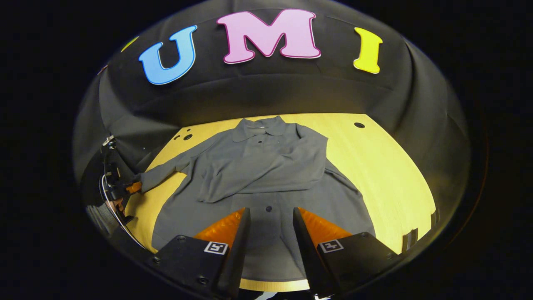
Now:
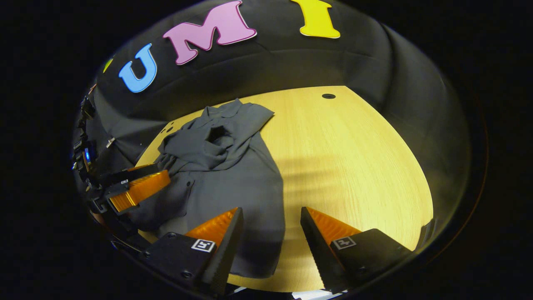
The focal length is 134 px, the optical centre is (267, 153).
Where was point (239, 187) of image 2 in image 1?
[331, 206]
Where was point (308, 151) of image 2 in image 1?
[366, 173]
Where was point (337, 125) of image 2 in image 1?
[375, 152]
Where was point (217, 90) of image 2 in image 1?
[256, 102]
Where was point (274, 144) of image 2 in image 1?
[340, 167]
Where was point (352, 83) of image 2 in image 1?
[372, 112]
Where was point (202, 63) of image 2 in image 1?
[253, 70]
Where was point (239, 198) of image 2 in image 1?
[336, 215]
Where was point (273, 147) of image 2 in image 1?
[341, 169]
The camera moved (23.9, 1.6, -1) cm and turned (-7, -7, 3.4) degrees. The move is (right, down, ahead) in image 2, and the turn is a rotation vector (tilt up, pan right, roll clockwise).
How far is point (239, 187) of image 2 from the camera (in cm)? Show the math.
In image 1: (331, 206)
Lens distortion: too large to triangulate
Depth by eye: about 26.1 cm
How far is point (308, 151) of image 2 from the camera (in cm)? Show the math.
In image 1: (366, 173)
Lens distortion: too large to triangulate
Depth by eye: about 28.7 cm
